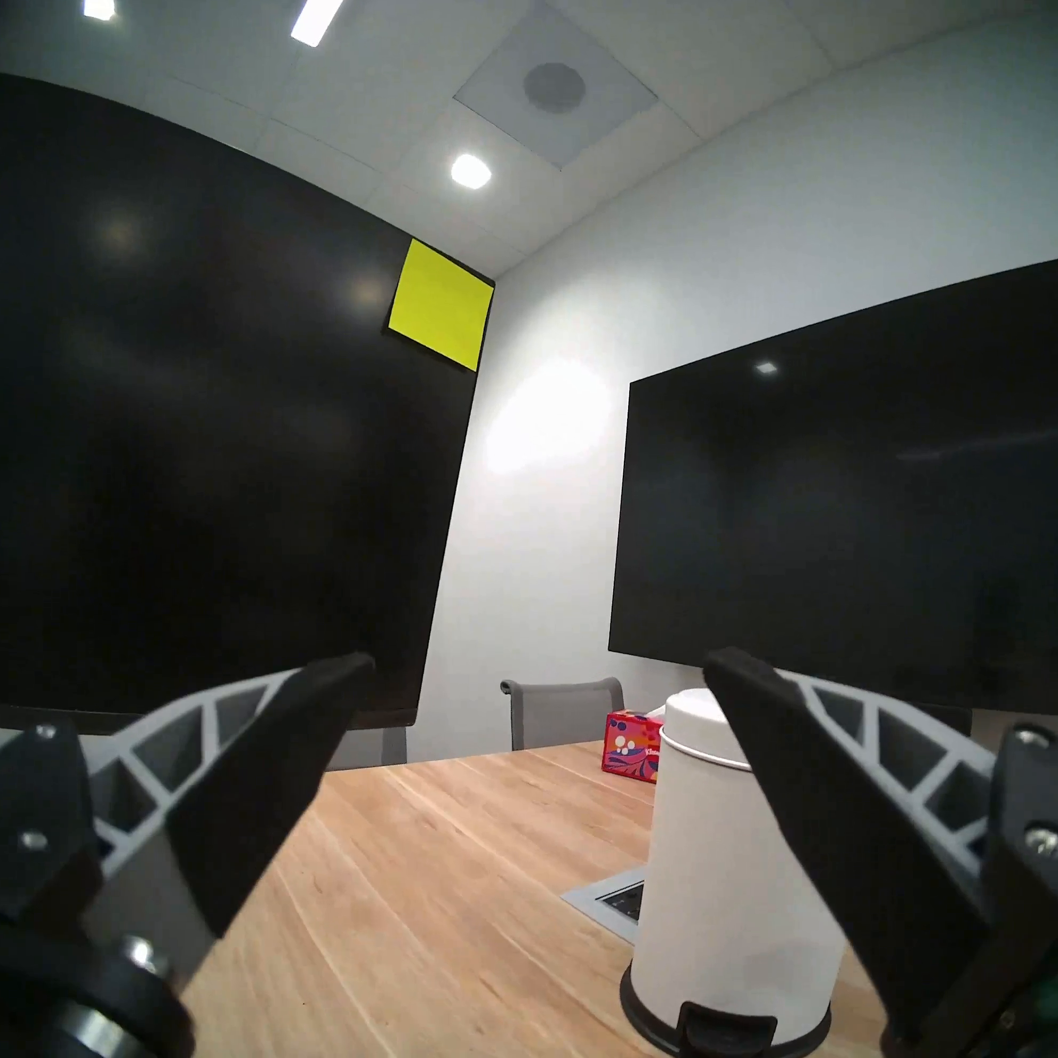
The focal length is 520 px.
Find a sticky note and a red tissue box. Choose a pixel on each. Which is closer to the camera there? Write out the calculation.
Sticky note: pixel (439, 310), depth ≈ 37.8 cm
Red tissue box: pixel (633, 736), depth ≈ 104.6 cm
Compare the depths: 37.8 < 104.6
Closer to the camera: sticky note
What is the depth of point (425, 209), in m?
2.671
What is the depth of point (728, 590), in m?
1.410
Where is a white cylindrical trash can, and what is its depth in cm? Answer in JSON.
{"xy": [738, 935], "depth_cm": 31.8}
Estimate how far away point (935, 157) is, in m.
1.217
